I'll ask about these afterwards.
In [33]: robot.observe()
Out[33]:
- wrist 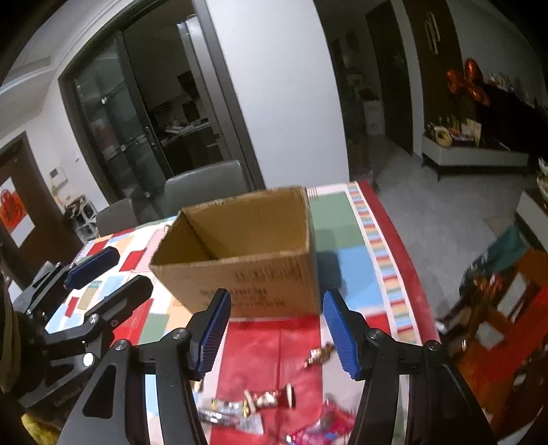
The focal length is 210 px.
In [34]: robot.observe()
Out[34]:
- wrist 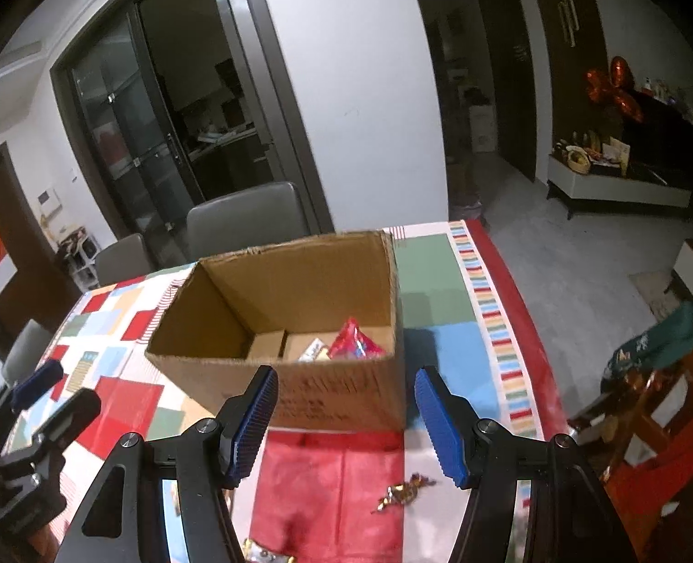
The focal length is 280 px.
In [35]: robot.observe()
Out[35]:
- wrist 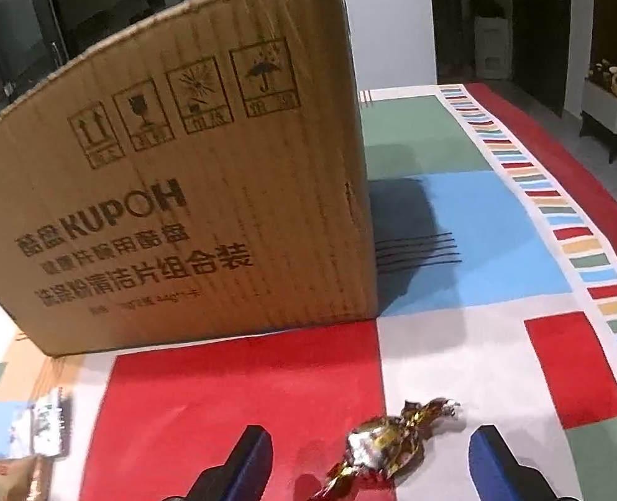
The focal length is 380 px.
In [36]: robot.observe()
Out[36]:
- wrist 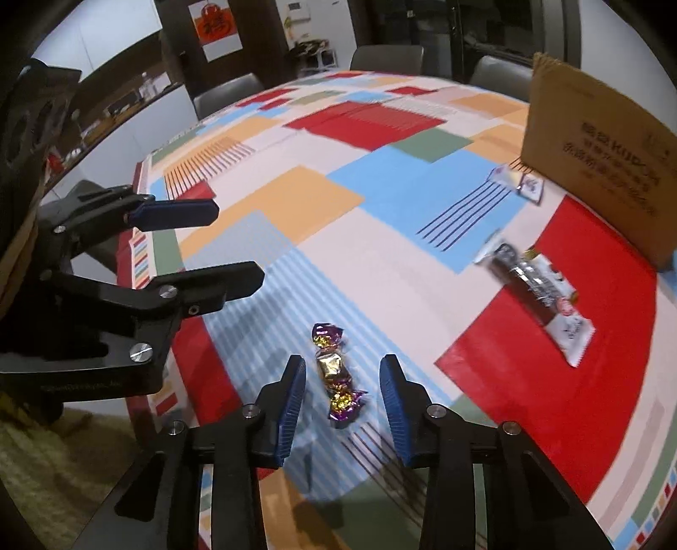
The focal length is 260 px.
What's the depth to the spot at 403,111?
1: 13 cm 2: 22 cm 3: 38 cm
3
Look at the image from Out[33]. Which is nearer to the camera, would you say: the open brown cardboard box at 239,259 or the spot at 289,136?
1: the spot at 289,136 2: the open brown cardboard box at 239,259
2
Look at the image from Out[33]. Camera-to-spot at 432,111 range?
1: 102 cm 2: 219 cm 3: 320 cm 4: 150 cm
4
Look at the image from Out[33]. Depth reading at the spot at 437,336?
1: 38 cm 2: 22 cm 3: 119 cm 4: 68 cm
2
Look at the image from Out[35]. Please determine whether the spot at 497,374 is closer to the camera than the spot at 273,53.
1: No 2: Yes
1
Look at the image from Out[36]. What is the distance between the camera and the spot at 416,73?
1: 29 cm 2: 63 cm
2
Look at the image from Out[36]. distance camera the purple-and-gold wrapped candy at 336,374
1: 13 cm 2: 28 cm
1
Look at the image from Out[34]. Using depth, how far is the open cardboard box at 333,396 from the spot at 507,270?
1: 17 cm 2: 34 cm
2
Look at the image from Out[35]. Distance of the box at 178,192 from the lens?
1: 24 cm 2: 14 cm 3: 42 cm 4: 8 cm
2
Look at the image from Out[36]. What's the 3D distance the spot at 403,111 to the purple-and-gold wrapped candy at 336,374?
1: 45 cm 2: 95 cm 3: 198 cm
1
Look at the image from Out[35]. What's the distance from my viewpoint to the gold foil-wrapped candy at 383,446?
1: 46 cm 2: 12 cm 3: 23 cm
2
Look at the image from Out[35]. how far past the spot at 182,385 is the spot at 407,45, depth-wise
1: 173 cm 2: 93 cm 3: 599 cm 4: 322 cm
2
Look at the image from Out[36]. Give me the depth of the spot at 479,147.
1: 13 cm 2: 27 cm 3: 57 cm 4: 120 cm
2
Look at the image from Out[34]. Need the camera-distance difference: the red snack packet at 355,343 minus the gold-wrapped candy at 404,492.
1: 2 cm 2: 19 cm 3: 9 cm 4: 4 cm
3
